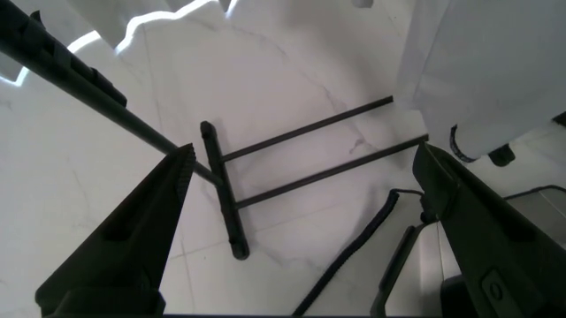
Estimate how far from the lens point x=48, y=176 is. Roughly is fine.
89 cm
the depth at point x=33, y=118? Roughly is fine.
96 cm
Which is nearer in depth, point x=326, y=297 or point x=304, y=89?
Point x=326, y=297
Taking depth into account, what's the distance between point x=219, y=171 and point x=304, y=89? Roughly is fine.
35 cm
